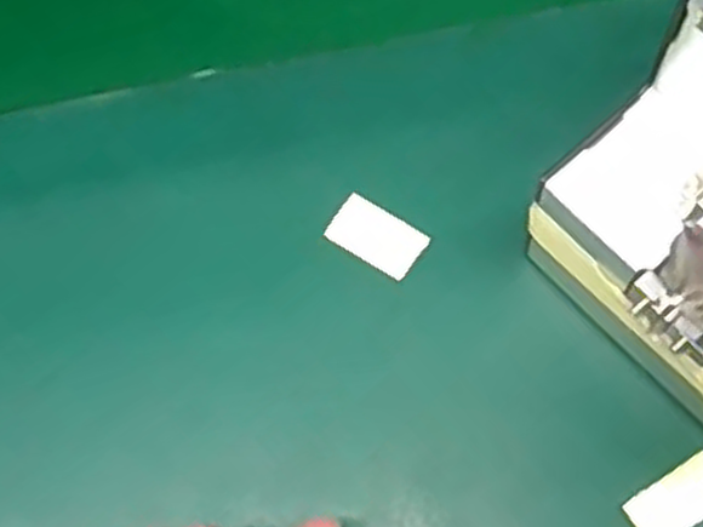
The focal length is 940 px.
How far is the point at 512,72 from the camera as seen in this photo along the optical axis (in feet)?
1.420

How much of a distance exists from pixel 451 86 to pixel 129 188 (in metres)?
0.155

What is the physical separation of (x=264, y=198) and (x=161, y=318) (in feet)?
0.236

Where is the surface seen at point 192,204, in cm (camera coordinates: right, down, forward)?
(-7.2, -2.7, 43.2)

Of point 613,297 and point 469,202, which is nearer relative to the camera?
point 613,297

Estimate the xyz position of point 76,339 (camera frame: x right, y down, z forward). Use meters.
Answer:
(-0.126, 0.035, 0.443)

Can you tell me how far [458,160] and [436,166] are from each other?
0.034ft

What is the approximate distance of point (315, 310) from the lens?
41.5 centimetres

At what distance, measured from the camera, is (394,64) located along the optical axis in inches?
17.37

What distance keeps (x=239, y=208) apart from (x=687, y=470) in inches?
8.70

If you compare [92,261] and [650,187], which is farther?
[92,261]

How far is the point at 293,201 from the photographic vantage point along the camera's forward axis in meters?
0.423

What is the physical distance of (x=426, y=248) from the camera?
0.410 meters

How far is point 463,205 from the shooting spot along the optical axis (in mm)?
414

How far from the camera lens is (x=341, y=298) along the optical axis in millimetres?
413

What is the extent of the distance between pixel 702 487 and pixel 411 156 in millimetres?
186

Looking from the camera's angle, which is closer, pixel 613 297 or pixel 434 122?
pixel 613 297

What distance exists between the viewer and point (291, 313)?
41.8cm

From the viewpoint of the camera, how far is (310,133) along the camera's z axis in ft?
1.409

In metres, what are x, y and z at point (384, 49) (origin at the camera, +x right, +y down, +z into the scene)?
(0.016, -0.101, 0.445)

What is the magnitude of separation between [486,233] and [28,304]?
0.709 ft
